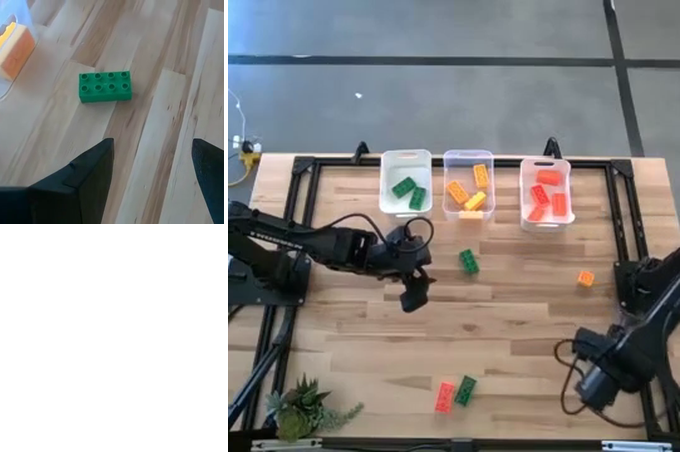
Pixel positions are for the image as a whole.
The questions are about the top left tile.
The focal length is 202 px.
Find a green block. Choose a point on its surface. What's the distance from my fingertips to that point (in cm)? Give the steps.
Where the fingertips would meet: pixel (157, 149), depth ≈ 11.0 cm
Green block: pixel (104, 86), depth ≈ 24.8 cm
Forward = object depth - fingertip depth = 24.8 - 11.0 = 13.8 cm
Right of the fingertips ≈ -5.1 cm
Down from the fingertips ≈ -5.3 cm
Total distance = sqrt(forward^2 + right^2 + down^2) = sqrt(13.8^2 + (-5.1)^2 + (-5.3)^2) = 15.6 cm
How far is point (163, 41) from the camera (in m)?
0.30
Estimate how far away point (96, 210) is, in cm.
7.7
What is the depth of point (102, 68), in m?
0.28
